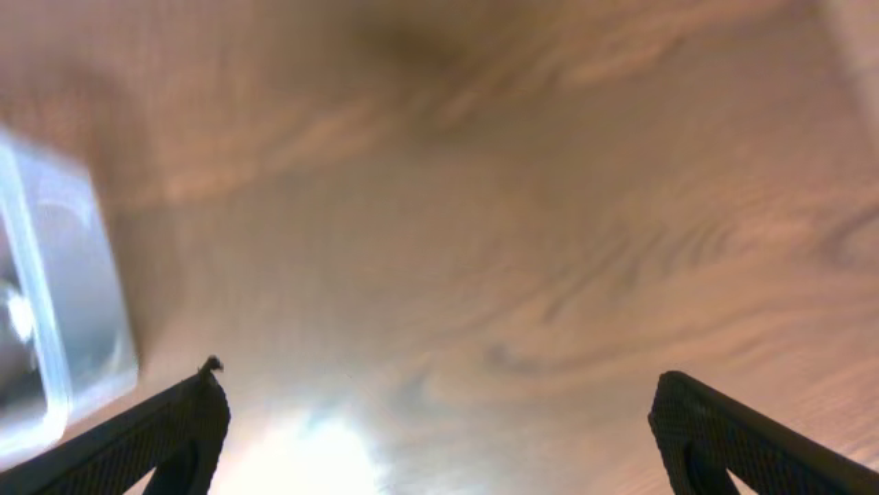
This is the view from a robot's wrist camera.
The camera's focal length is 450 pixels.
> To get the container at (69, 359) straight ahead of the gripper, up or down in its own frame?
down
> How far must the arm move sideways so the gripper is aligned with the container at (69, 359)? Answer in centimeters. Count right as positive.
-20.4
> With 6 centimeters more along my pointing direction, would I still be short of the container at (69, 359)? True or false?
True
